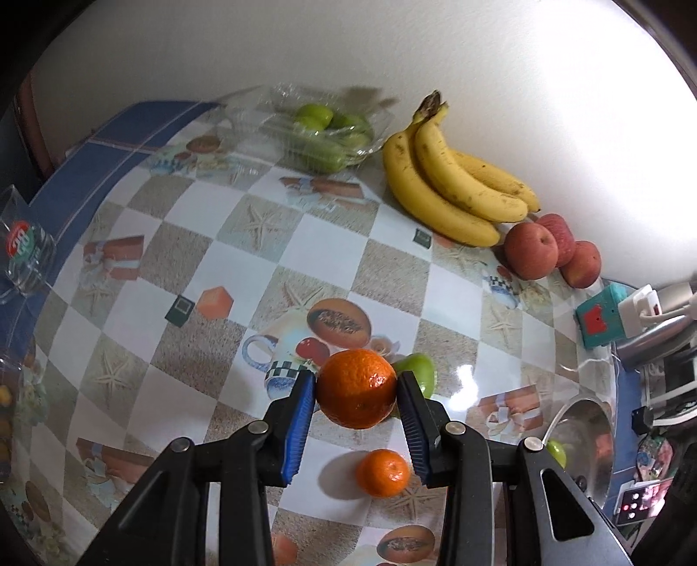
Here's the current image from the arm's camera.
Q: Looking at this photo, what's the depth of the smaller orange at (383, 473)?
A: ~151 mm
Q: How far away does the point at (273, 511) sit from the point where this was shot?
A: ~147 mm
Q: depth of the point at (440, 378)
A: ~218 mm
